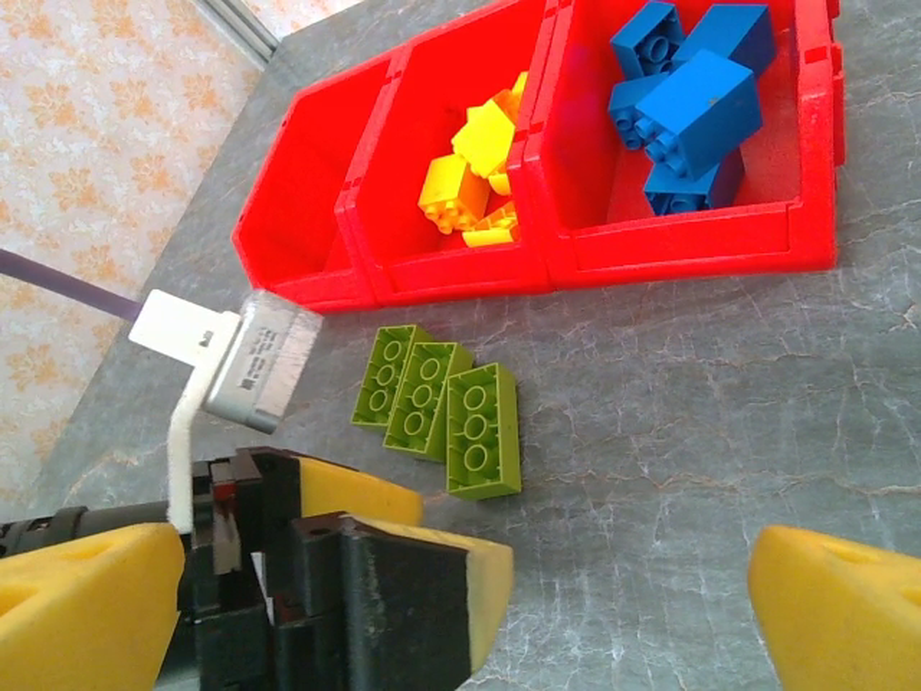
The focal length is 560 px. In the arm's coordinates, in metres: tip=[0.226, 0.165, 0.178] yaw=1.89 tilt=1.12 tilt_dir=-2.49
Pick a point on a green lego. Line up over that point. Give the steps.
Green lego: pixel (484, 464)
Going straight down, the gripper lands at: (714, 629)
Gap right in the picture: about -0.084 m
Gap up in the picture: about 0.074 m
Picture right, in the arm's axes = (cos(yaw), sin(yaw)) = (cos(1.89), sin(1.89)) = (-0.314, 0.949)
Picture up, in the arm's axes = (-sin(yaw), cos(yaw)) = (-0.949, -0.314)
Move = gap right * picture right + gap up * picture up = -0.084 * (-0.314, 0.949) + 0.074 * (-0.949, -0.314) = (-0.044, -0.103) m
Goal = tip + move = (0.226, 0.165) + (-0.044, -0.103) = (0.182, 0.062) m
Distance to move = sqrt((-0.044)^2 + (-0.103)^2) = 0.112 m
Lined up to begin with (within 0.02 m)? 0.112 >= 0.02, so no
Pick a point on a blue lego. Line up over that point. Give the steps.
Blue lego: pixel (737, 32)
Going straight down, the gripper lands at: (714, 629)
Gap right in the picture: about 0.082 m
Gap up in the picture: about 0.264 m
Picture right, in the arm's axes = (cos(yaw), sin(yaw)) = (cos(1.89), sin(1.89)) = (-0.314, 0.949)
Picture up, in the arm's axes = (-sin(yaw), cos(yaw)) = (-0.949, -0.314)
Move = gap right * picture right + gap up * picture up = 0.082 * (-0.314, 0.949) + 0.264 * (-0.949, -0.314) = (-0.276, -0.005) m
Goal = tip + move = (0.226, 0.165) + (-0.276, -0.005) = (-0.050, 0.160) m
Distance to move = sqrt((-0.276)^2 + (-0.005)^2) = 0.276 m
Lined up to begin with (within 0.02 m)? 0.276 >= 0.02, so no
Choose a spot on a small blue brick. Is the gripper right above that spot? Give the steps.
Small blue brick: pixel (643, 46)
Going straight down, the gripper lands at: (714, 629)
Gap right in the picture: about 0.039 m, ignoring height (the point only appears left of the landing spot because of the viewpoint)
Gap up in the picture: about 0.276 m
Picture right, in the arm's axes = (cos(yaw), sin(yaw)) = (cos(1.89), sin(1.89)) = (-0.314, 0.949)
Picture up, in the arm's axes = (-sin(yaw), cos(yaw)) = (-0.949, -0.314)
Move = gap right * picture right + gap up * picture up = 0.039 * (-0.314, 0.949) + 0.276 * (-0.949, -0.314) = (-0.274, -0.050) m
Goal = tip + move = (0.226, 0.165) + (-0.274, -0.050) = (-0.048, 0.115) m
Distance to move = sqrt((-0.274)^2 + (-0.050)^2) = 0.279 m
Lined up (within 0.02 m)? 0.279 >= 0.02, so no
